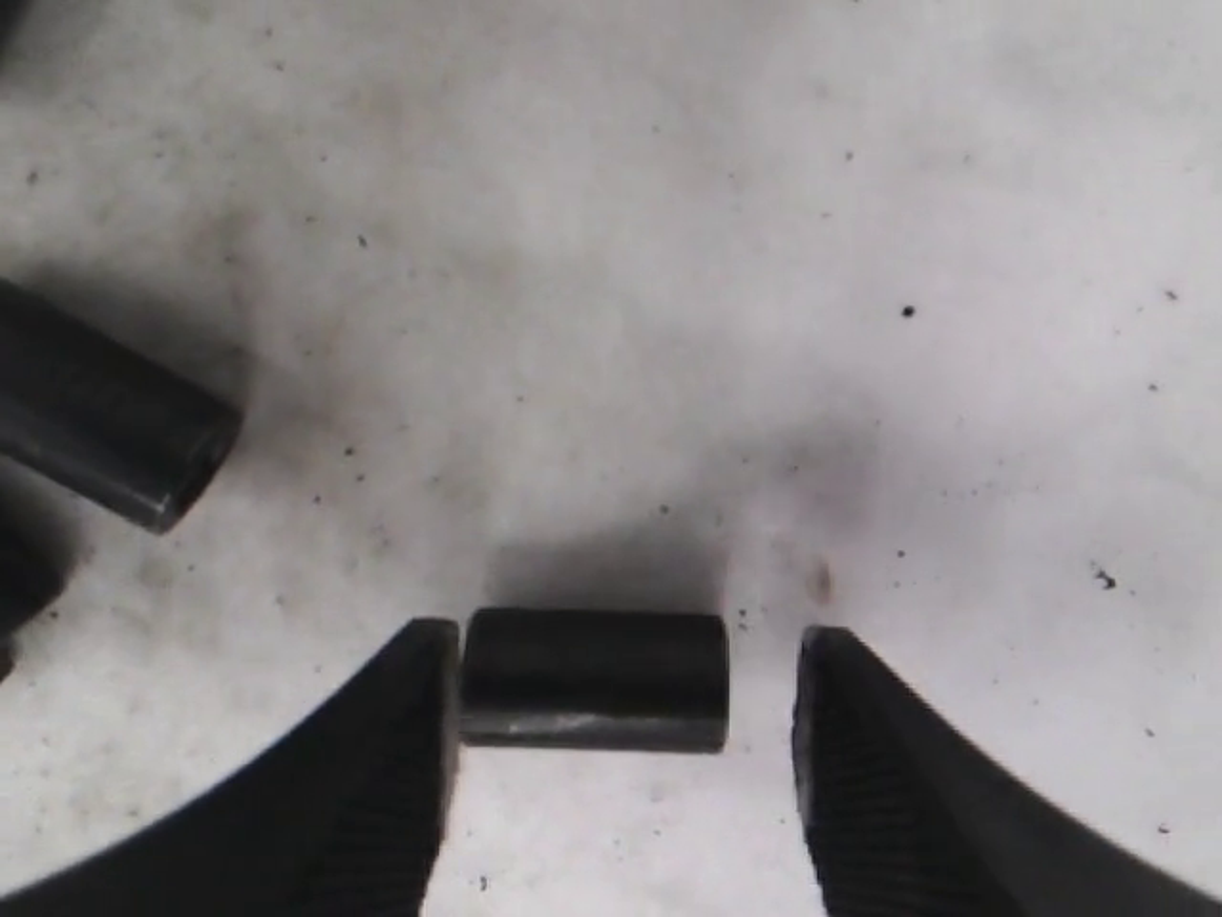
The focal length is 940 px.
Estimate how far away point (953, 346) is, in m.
0.120
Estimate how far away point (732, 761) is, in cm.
14.1
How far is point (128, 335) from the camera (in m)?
0.121
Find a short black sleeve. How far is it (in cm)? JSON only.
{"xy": [594, 679], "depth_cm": 12.0}
